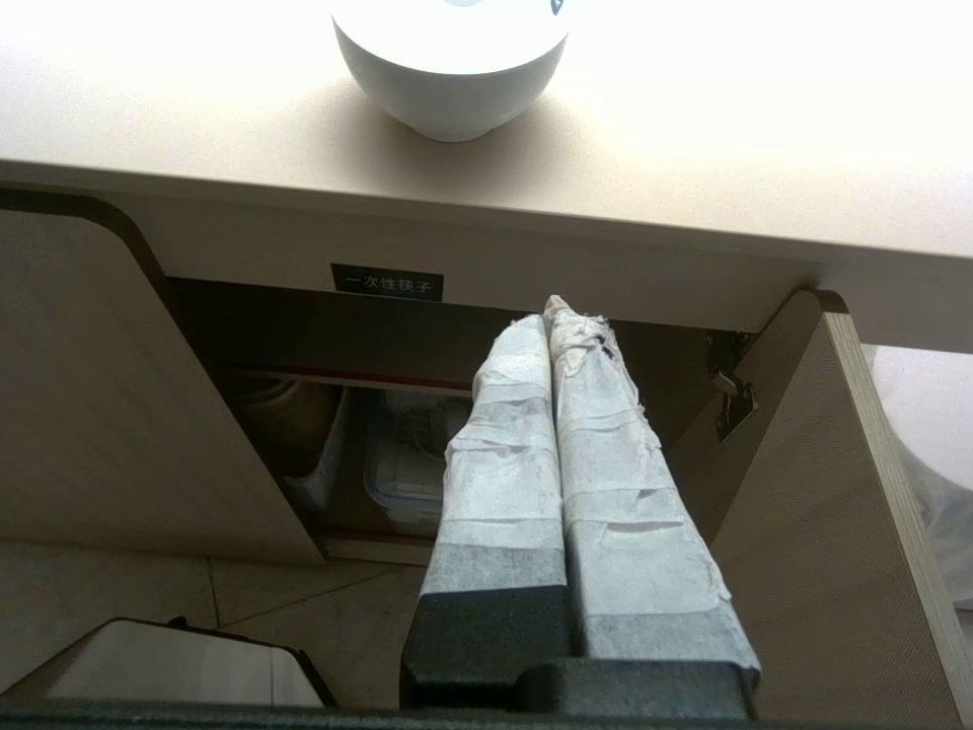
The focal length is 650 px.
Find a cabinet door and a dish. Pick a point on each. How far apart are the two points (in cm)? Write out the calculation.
Cabinet door: pixel (841, 526), depth: about 34.6 cm
Dish: pixel (450, 82), depth: about 28.3 cm
Difference in the image plane: about 29.3 cm
Depth difference = 34.6 - 28.3 = 6.3 cm
Straight-line distance = sqrt(difference in the image plane^2 + depth difference^2) = sqrt(29.3^2 + 6.3^2) = 30.0 cm
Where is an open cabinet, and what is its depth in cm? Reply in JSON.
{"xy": [329, 405], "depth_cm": 96.3}
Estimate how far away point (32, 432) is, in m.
0.666
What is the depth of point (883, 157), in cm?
35.8
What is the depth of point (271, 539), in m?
1.030
